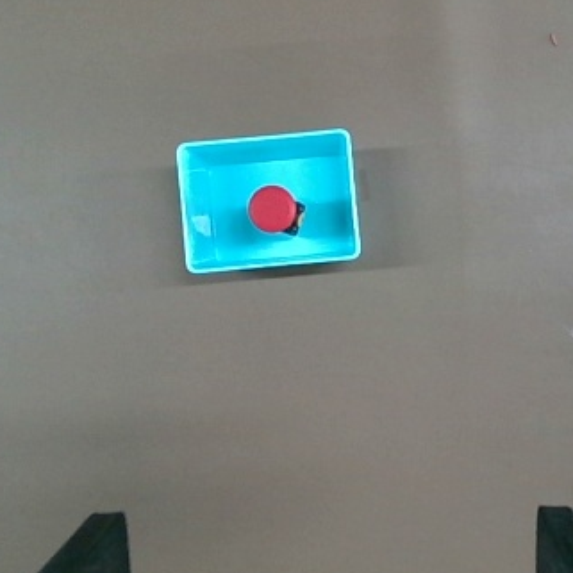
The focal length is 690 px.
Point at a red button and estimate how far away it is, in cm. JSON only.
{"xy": [274, 207], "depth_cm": 56.0}
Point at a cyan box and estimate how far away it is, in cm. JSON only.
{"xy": [265, 145], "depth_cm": 59.1}
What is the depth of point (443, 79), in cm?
64.4
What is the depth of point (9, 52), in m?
0.640
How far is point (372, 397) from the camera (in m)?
0.638
